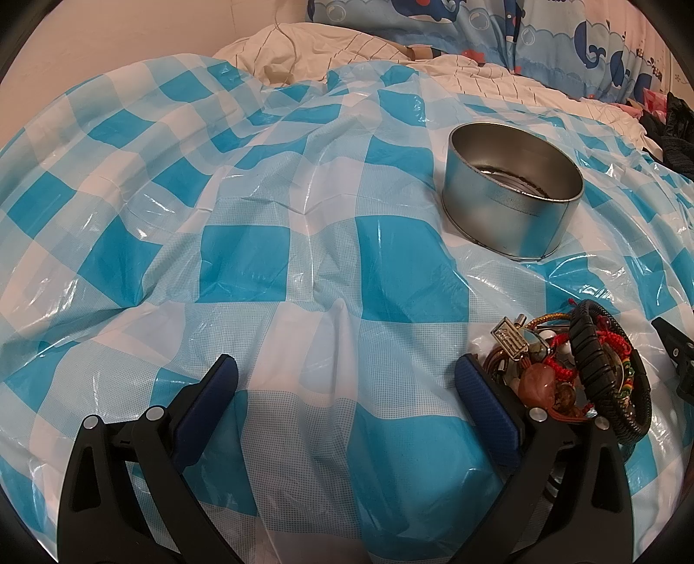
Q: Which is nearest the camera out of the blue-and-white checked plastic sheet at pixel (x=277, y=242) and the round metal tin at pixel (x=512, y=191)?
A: The round metal tin
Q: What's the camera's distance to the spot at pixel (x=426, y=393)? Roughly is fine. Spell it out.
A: Four inches
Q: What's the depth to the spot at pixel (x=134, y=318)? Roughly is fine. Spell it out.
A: Five inches
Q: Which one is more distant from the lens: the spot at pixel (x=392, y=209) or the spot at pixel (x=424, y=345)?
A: The spot at pixel (x=392, y=209)
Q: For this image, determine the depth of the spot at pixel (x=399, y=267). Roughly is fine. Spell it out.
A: Five inches
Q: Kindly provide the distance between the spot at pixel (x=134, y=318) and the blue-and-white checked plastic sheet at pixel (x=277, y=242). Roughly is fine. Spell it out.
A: Four inches
